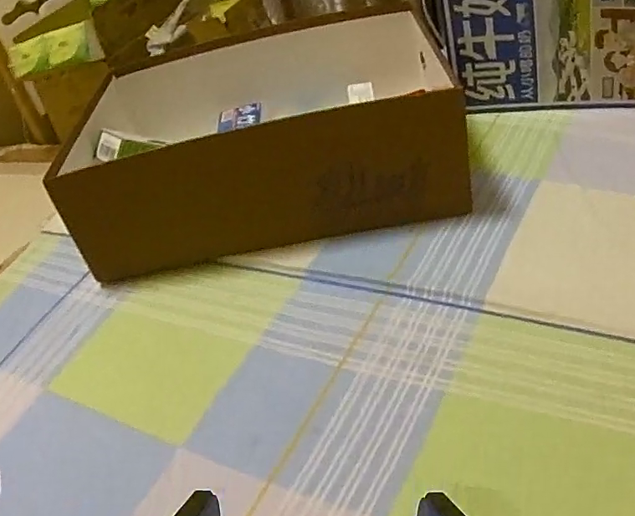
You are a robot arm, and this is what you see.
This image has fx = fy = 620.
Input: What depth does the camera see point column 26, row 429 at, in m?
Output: 0.425 m or so.
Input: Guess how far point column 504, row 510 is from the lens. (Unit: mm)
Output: Roughly 307 mm.
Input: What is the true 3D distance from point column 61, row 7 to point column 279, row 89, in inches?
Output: My estimate is 45.4 in.
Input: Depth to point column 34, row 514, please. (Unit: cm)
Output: Depth: 36.0 cm.
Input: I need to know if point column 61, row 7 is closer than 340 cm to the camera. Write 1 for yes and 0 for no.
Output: 1
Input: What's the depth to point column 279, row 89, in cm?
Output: It's roughly 69.0 cm from the lens.
